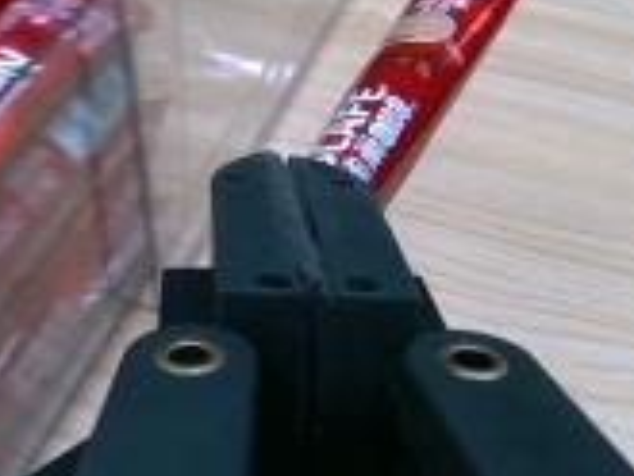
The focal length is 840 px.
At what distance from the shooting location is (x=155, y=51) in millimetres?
182

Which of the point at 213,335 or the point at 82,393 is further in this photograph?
the point at 82,393

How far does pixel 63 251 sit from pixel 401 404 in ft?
0.407

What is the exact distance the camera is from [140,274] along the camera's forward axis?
22.9cm

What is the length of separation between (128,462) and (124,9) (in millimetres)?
122

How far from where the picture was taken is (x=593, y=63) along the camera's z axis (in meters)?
0.332

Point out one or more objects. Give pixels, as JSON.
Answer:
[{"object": "sachet", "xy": [420, 74]}]

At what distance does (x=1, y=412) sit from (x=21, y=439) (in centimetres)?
1.5

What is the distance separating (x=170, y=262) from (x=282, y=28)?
9.0cm

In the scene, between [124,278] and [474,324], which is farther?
[474,324]

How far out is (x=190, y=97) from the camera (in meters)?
0.213

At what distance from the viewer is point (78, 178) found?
17.9 centimetres

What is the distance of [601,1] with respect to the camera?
363 mm

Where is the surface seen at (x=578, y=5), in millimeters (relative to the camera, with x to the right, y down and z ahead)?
(108, -98, 360)

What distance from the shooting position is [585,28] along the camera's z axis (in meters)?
0.349

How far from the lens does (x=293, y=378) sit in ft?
0.276

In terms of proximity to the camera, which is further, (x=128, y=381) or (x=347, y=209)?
(x=347, y=209)

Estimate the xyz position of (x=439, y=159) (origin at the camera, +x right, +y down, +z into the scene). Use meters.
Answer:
(0.041, -0.027, 0.289)
